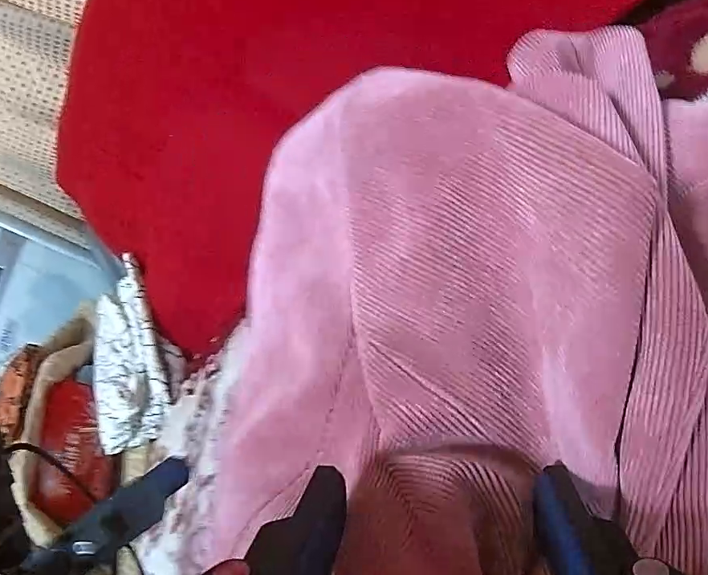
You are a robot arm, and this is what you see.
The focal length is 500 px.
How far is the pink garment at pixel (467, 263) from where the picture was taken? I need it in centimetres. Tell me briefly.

Looks like 13.2 cm.

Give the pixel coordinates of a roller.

No roller in view, so I can't say.

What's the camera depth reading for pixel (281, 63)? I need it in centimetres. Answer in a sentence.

It's 43.1 cm away.

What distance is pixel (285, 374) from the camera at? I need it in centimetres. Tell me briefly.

Depth: 17.7 cm.

